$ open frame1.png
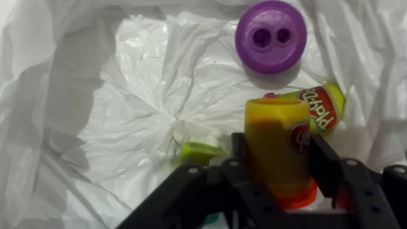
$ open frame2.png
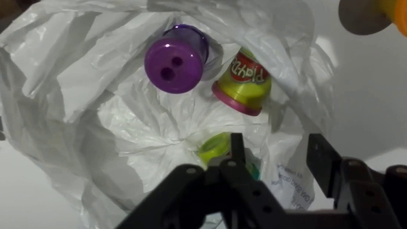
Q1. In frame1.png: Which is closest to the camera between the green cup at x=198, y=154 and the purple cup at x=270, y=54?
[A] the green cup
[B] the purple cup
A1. B

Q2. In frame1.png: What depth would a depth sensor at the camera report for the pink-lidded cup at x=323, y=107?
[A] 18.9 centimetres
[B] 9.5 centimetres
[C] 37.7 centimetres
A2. A

